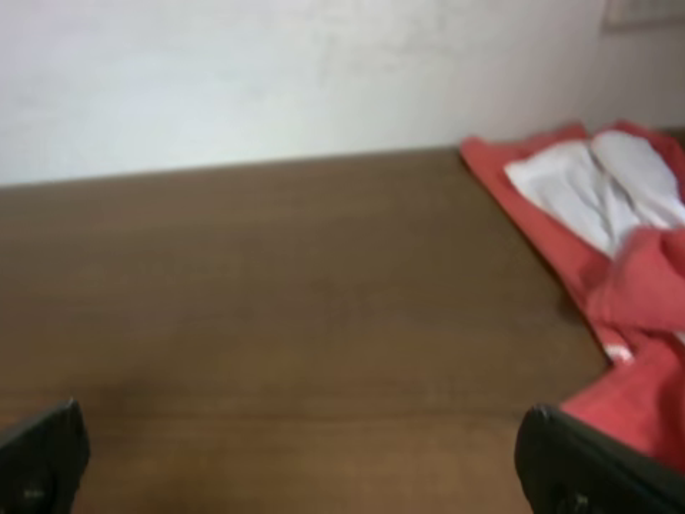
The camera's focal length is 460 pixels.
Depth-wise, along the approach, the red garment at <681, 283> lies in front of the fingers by 226 millimeters.
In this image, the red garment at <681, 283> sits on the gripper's right.
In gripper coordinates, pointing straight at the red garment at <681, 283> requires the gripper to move down.
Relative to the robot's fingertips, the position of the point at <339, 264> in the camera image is higher.
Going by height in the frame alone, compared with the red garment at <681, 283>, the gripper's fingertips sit lower.
